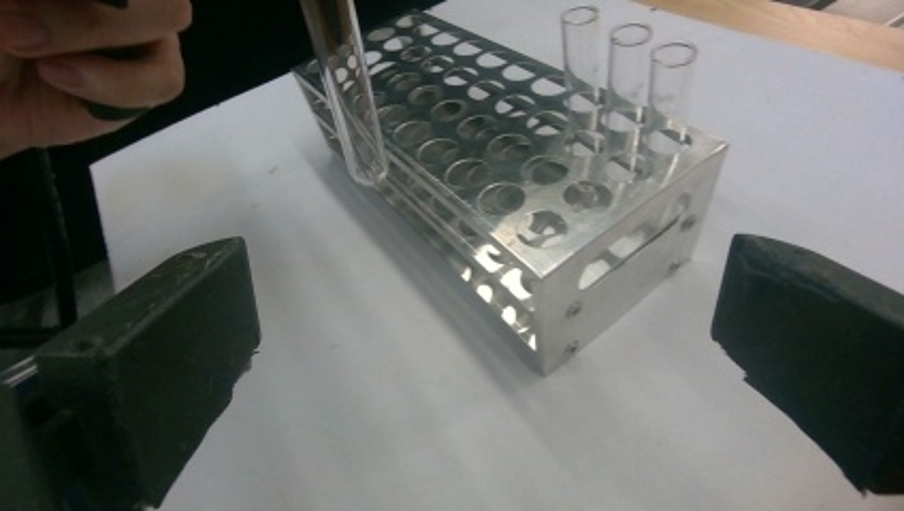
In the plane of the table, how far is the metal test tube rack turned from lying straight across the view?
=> 55°
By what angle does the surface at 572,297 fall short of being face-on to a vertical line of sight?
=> 88°
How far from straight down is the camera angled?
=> 42°
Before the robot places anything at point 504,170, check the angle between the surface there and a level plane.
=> 0°
